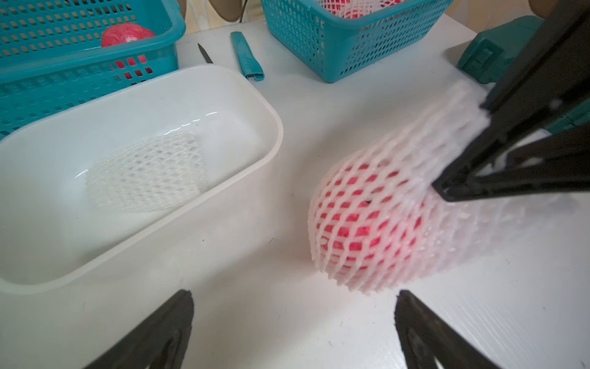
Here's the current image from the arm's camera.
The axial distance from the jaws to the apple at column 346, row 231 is 3.8cm.
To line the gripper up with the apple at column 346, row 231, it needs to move 3.2cm to the right.
